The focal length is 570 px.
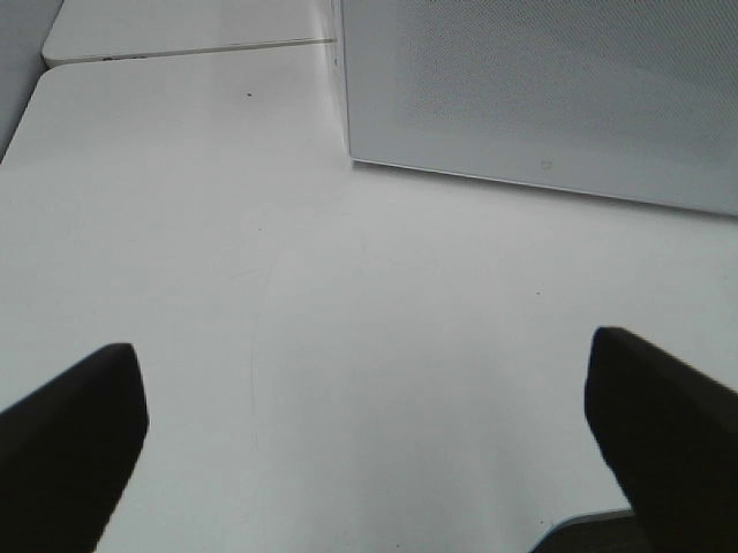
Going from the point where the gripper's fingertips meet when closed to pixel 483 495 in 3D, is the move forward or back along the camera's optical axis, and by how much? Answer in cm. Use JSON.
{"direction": "forward", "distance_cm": 22.9}

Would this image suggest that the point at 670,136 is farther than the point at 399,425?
Yes

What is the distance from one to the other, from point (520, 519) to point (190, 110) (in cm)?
50.5

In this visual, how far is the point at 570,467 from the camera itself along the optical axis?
36.0cm

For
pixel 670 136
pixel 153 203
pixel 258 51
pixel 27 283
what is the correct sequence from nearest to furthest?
1. pixel 670 136
2. pixel 27 283
3. pixel 153 203
4. pixel 258 51

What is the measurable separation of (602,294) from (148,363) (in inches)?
13.66

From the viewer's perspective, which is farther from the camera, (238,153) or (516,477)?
(238,153)

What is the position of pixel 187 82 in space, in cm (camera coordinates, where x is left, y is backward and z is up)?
(20.5, -65.6, 19.4)

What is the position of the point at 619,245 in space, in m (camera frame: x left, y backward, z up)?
(-0.211, -0.478, 0.004)

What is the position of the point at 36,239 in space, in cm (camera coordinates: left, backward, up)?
(28.8, -50.1, 1.1)

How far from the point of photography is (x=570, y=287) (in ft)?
1.48

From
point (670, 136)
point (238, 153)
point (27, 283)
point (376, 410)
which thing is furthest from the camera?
point (238, 153)

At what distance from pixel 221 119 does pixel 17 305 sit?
26.9 centimetres

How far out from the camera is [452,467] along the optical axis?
1.185 feet

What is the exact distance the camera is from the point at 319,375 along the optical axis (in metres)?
0.41

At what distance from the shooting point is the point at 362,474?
1.180 ft

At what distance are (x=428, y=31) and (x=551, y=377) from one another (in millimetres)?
256

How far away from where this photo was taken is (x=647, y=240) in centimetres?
48.1

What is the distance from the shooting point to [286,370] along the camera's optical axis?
1.343ft

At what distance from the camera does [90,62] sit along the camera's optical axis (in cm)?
68.7

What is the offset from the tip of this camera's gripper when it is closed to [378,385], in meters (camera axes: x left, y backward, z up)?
(-0.008, -0.279, -0.062)

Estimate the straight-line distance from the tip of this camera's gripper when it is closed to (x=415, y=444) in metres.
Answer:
0.27

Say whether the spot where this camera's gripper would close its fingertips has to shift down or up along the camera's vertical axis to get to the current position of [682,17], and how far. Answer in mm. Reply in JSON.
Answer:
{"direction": "up", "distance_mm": 174}

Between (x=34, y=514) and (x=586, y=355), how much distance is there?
389 millimetres

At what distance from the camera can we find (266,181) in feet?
1.78

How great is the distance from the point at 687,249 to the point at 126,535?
18.14 inches

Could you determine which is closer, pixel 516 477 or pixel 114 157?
pixel 516 477
